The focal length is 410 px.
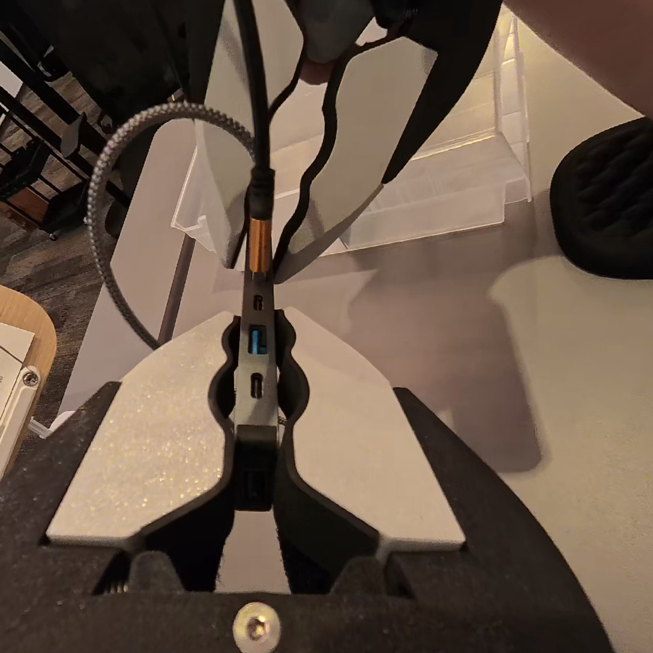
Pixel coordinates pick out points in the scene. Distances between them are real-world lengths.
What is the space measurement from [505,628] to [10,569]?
0.224 ft

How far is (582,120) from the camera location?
0.382 meters

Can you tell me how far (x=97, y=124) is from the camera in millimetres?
2719

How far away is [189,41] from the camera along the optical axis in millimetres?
124

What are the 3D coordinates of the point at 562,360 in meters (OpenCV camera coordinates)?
(0.150, 0.024, 0.299)

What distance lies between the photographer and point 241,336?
0.108 m

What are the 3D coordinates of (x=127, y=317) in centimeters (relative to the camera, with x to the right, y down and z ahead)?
(-8.7, -0.3, 16.2)

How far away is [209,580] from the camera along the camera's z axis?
309mm

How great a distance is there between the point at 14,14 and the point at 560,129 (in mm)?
2905

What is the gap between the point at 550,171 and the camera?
0.371 m

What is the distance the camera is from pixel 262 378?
0.320 feet

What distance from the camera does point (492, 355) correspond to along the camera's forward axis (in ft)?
1.042

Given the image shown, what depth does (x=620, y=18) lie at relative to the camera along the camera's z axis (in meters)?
0.230

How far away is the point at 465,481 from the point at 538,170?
36.6cm

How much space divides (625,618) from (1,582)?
0.944 ft

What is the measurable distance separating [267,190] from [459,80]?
73mm

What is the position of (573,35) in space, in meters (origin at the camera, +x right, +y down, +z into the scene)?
(0.123, -0.149, 0.244)
